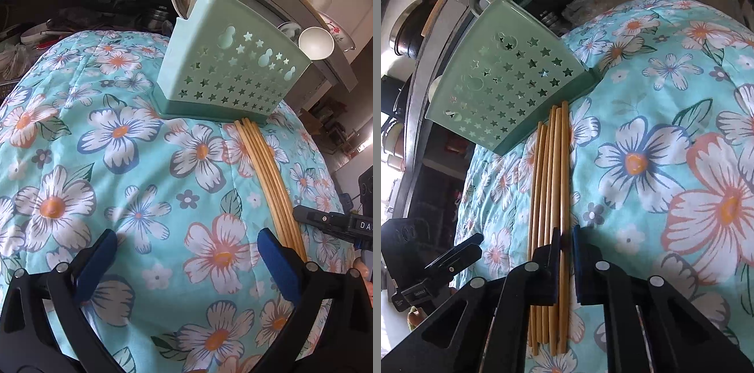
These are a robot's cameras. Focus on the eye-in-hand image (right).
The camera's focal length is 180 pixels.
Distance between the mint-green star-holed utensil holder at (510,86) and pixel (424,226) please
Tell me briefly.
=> Just about 155.2 cm.
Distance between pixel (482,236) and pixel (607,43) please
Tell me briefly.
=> Just about 32.0 cm.
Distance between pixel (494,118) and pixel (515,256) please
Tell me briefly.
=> Just about 16.7 cm.
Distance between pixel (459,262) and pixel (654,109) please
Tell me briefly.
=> Just about 22.0 cm.
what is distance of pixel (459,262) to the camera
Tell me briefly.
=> I'd say 14.5 cm.
